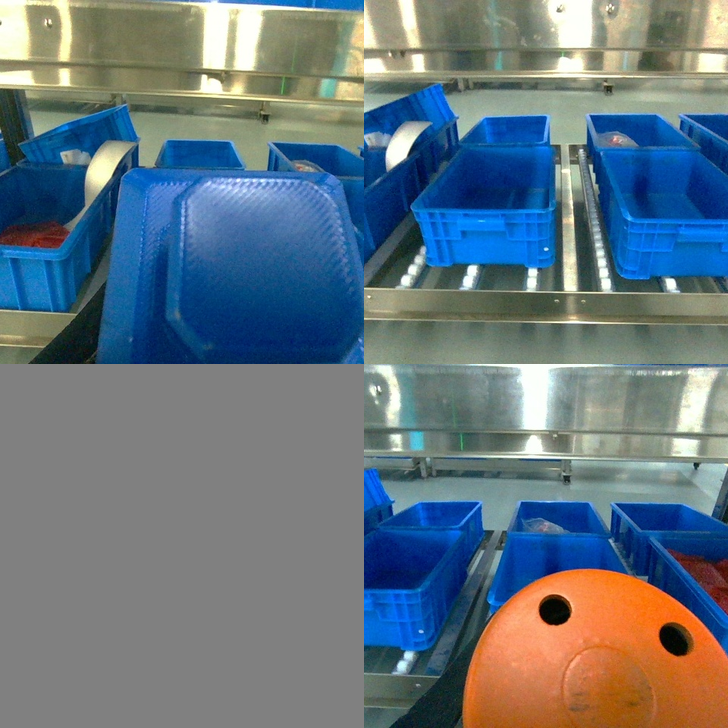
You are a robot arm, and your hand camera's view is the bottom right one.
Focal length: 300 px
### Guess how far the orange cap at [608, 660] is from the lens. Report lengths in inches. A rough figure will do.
3in

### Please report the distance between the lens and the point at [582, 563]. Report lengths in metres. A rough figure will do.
1.02m

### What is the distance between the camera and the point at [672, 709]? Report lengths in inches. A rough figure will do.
3in

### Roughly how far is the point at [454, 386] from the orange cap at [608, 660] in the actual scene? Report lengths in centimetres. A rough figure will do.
35cm

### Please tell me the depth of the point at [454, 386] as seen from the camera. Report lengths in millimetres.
334mm

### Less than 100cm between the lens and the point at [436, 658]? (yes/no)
yes

